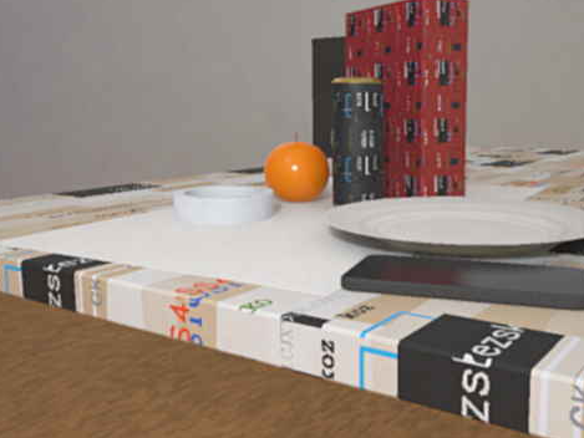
**Question:** Which is more close to camera, the box at pixel x=416, y=90 or the phone at pixel x=472, y=281?
**Answer:** The phone.

**Question:** Which is more close to camera, the can at pixel x=357, y=139 or the surface at x=471, y=164?
**Answer:** The can at pixel x=357, y=139.

**Question:** Which is more close to camera, the surface at x=392, y=91 or the surface at x=478, y=330?
**Answer:** The surface at x=478, y=330.

**Question:** Which is more close to camera, the surface at x=364, y=276 or the surface at x=294, y=184?
**Answer:** The surface at x=364, y=276.

**Question:** Tell me how far it is between the phone at pixel x=472, y=281 and the box at pixel x=416, y=90.
**Answer:** 37.0 cm.

**Question:** How far away from the viewer does the surface at x=543, y=189 sit?
**Answer:** 83.4 cm.

**Question:** Check: the surface at x=391, y=118 nearer than 41 cm to camera?
**Answer:** No.

